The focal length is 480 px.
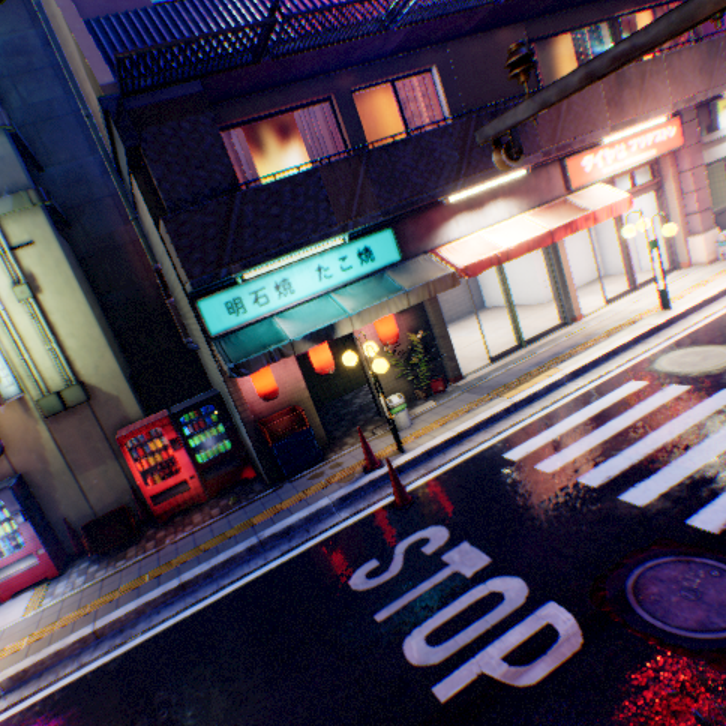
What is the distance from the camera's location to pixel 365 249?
10.2 m

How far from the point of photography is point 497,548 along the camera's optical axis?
6107 millimetres

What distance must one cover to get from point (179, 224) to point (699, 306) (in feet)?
37.6

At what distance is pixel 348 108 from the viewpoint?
10.2 m

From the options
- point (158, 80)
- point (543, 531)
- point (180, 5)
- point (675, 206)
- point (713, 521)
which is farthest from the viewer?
point (675, 206)

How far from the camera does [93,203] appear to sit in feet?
39.0

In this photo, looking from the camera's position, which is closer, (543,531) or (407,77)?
(543,531)

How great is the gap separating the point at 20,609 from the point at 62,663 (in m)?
2.45

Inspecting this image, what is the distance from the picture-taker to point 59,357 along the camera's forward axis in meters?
9.59

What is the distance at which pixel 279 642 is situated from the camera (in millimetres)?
5682

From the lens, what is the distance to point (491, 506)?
700 centimetres

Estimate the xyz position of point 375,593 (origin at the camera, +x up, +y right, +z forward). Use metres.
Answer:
(-2.94, 0.14, 6.00)

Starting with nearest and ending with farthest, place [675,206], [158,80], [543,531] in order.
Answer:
[543,531]
[158,80]
[675,206]

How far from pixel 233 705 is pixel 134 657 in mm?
2189

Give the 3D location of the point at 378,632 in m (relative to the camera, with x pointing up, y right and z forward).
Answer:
(-3.08, 0.16, 5.37)

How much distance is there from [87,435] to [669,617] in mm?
10300

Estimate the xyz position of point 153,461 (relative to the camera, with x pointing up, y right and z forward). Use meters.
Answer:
(-2.08, -4.43, 9.71)

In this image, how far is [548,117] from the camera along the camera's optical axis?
1059 centimetres

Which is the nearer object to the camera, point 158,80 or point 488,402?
point 158,80

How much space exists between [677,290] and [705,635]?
1100 cm

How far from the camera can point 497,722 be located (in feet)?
13.2

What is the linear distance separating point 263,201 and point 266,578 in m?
6.15

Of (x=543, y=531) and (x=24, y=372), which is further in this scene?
(x=24, y=372)
